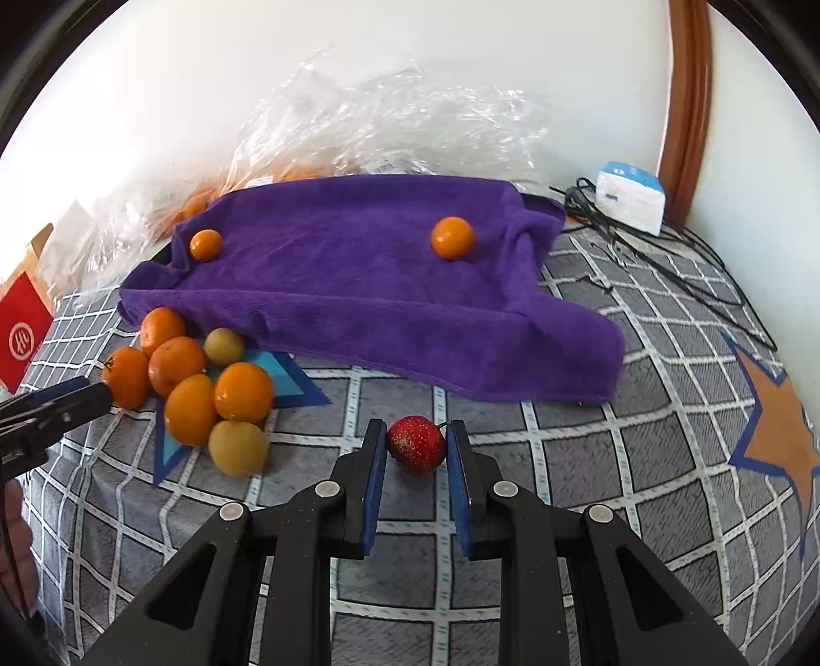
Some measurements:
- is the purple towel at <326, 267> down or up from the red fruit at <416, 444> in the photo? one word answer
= up
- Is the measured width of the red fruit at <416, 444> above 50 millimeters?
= nope
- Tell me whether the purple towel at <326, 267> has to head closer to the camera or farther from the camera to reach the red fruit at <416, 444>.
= closer
